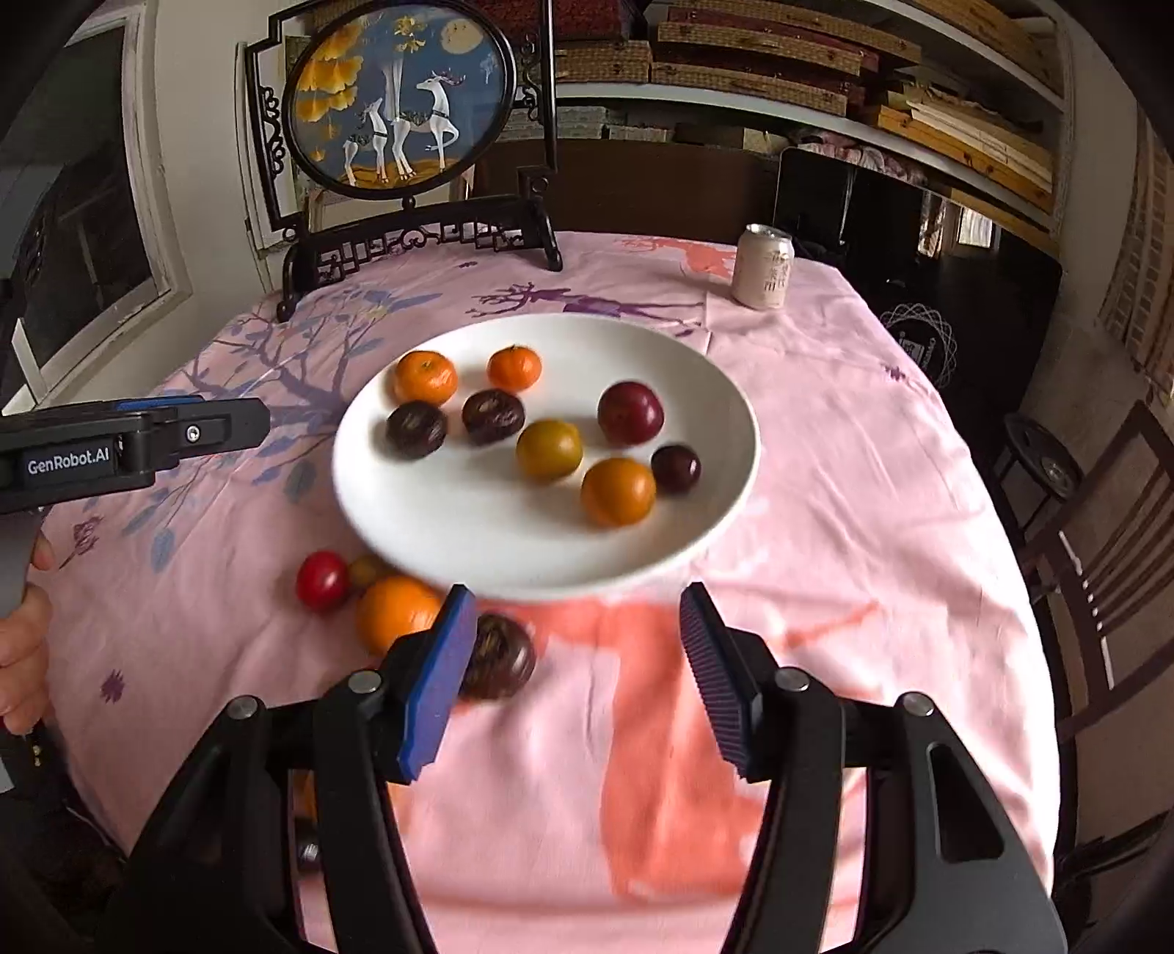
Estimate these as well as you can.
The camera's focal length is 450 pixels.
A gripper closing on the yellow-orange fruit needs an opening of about 3.6 cm.
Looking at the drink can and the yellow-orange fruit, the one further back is the drink can.
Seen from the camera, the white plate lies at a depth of 23.2 cm.
